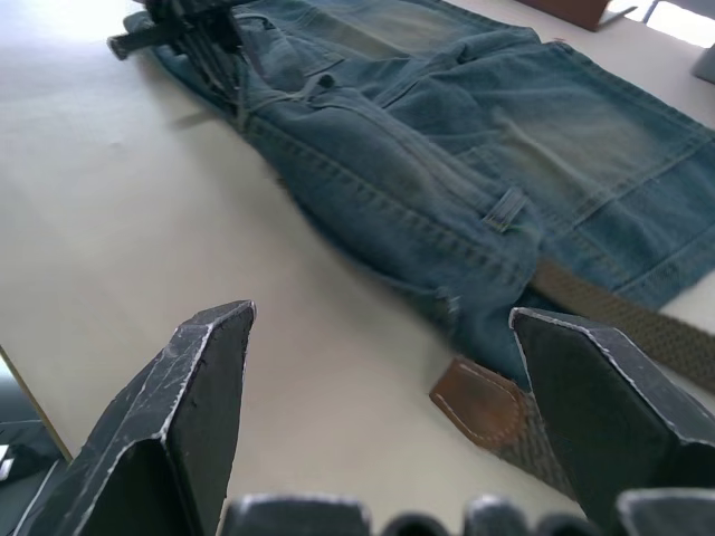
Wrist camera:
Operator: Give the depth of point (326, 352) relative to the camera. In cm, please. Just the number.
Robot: 21.6
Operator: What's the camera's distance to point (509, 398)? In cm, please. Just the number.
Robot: 19.3
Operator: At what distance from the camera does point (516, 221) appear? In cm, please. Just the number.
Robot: 25.8
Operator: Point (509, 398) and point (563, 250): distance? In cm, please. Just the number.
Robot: 11.7
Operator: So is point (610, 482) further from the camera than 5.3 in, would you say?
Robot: No
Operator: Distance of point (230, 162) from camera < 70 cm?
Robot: Yes
